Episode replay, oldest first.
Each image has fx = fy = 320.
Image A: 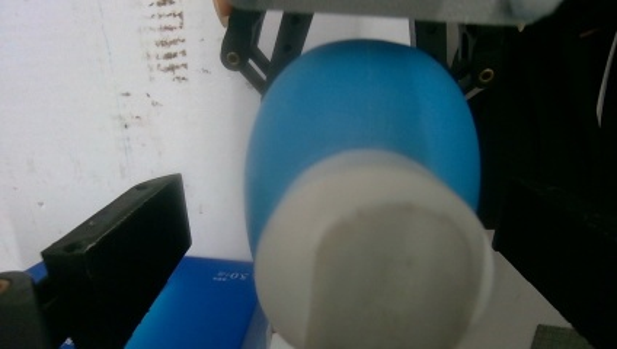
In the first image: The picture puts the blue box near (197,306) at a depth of 28.2 cm.
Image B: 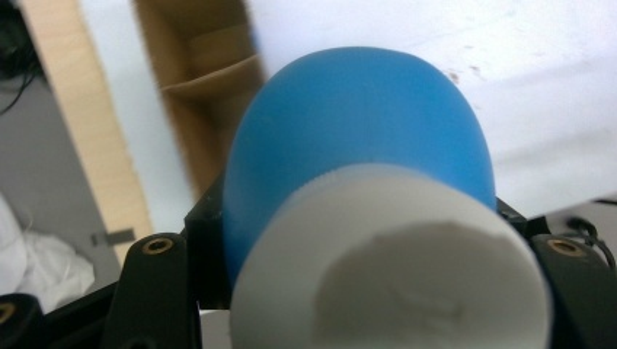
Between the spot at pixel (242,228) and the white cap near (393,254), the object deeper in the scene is the spot at pixel (242,228).
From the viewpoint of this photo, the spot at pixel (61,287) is 111.5 cm away.
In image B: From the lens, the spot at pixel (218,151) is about 41.9 cm away.
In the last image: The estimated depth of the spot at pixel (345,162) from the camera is 7.7 cm.
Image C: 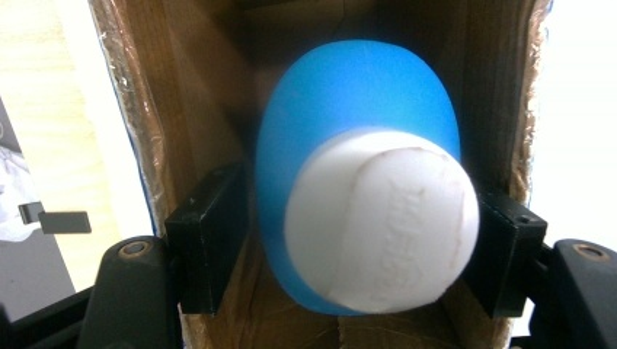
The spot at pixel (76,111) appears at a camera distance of 25.1 cm.
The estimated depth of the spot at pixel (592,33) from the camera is 21.7 cm.
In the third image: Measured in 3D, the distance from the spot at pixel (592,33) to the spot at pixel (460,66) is 19.1 cm.
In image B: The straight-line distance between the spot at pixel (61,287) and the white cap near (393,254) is 143.8 cm.
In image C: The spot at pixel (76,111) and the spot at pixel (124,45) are 23.2 cm apart.
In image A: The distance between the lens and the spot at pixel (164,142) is 32.1 cm.
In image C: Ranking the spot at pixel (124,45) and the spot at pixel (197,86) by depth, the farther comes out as the spot at pixel (197,86).
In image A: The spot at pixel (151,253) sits 9.7 cm from the camera.
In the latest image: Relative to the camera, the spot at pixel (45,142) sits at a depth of 26.1 cm.
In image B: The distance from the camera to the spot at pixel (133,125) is 45.3 cm.
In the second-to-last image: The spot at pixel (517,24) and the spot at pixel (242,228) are 53.9 cm apart.
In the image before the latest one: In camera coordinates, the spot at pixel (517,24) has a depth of 45.3 cm.
